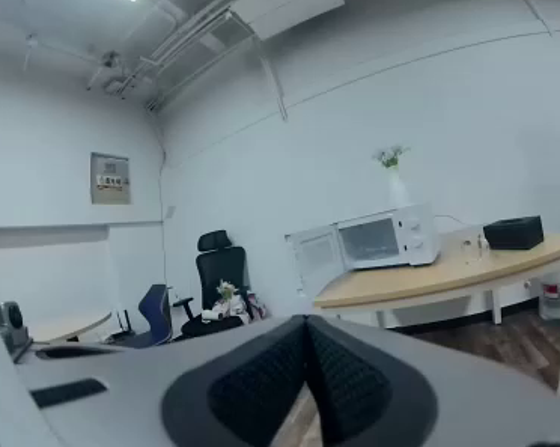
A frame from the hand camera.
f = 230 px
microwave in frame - Yes
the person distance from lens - Person not visible
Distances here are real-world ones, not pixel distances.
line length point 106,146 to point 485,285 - 10.9 feet
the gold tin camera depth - Not visible
